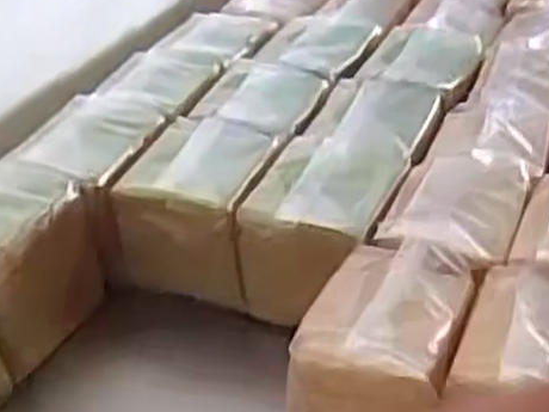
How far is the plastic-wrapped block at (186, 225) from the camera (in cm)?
82.8
